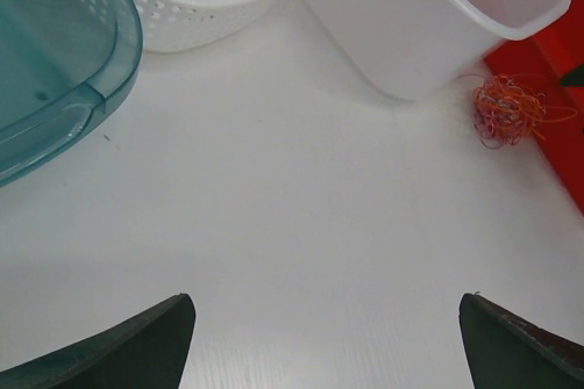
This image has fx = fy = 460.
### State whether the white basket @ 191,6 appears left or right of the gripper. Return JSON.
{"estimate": "left"}

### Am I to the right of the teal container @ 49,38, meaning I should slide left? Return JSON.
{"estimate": true}

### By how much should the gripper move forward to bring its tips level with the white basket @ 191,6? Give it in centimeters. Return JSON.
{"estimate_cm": 25.5}

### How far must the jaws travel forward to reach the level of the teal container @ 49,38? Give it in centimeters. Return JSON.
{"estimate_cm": 26.7}

